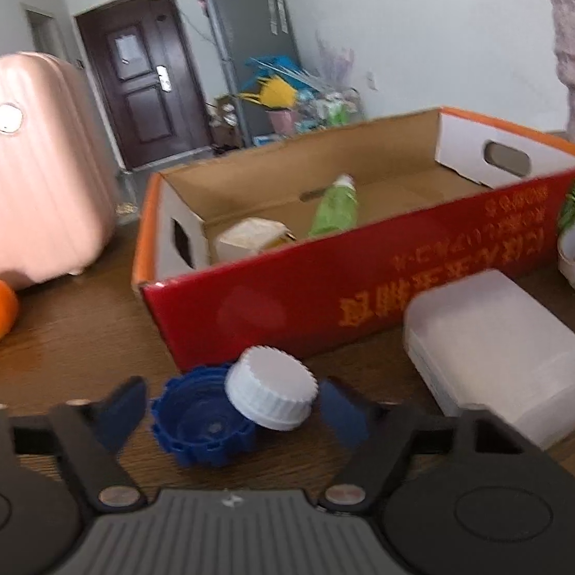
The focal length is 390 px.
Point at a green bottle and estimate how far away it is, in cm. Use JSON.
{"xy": [338, 208], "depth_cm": 29.4}
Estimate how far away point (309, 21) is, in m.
1.974
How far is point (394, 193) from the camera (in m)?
0.357
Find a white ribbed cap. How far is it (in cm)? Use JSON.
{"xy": [268, 385], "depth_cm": 15.6}
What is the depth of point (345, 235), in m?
0.166
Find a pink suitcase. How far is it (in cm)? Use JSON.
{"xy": [4, 157], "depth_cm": 29.6}
